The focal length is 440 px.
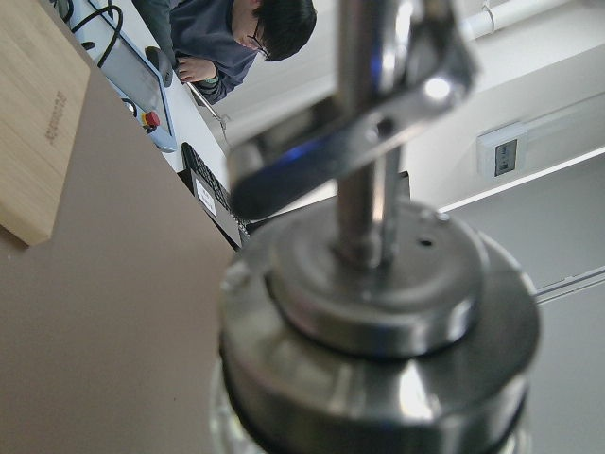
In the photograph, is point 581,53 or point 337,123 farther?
point 581,53

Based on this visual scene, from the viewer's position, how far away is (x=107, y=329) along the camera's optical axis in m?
0.358

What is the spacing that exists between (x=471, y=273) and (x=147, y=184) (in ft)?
1.557

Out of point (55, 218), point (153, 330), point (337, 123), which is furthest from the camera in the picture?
point (153, 330)

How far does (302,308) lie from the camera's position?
0.128 metres

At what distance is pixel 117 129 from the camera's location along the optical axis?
0.510 meters

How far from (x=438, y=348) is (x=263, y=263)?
2.42 inches

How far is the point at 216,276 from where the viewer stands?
0.656 meters

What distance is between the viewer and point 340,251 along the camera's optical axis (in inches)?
5.46

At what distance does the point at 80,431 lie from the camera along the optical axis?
0.953 ft

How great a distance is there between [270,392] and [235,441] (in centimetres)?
3.7

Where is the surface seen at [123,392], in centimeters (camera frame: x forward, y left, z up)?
(34.8, 14.4, -13.3)

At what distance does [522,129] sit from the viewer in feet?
7.989

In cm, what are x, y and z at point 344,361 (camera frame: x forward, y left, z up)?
(12.3, -1.2, -3.8)

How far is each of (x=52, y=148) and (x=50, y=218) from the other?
2.66 inches

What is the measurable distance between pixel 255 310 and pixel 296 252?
0.023 meters

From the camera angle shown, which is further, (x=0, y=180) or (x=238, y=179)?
(x=0, y=180)

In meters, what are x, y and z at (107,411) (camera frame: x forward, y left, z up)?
(0.323, 0.145, -0.138)

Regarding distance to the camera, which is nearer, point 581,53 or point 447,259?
point 447,259

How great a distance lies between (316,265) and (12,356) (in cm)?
22.6

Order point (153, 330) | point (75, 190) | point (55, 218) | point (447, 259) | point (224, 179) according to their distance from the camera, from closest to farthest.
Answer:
point (447, 259)
point (55, 218)
point (75, 190)
point (153, 330)
point (224, 179)

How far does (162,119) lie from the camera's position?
0.897m

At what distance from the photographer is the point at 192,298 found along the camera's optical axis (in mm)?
544
